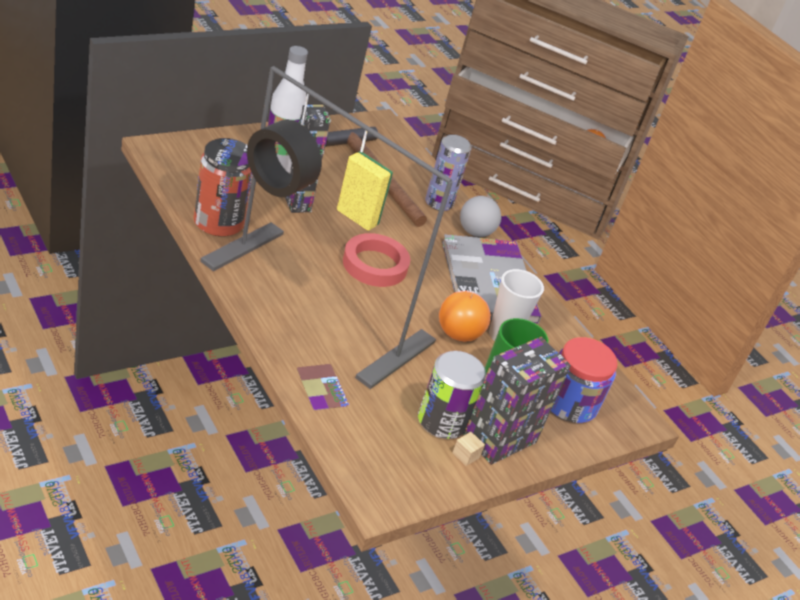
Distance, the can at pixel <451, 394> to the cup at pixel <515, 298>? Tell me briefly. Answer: It's about 0.24 metres.
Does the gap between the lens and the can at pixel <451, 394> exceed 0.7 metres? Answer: Yes.
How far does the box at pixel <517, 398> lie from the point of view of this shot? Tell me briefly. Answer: The depth is 1.49 metres.
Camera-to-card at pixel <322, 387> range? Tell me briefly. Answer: 1.62 metres or so.
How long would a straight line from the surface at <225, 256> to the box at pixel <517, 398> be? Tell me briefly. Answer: Approximately 0.55 metres.
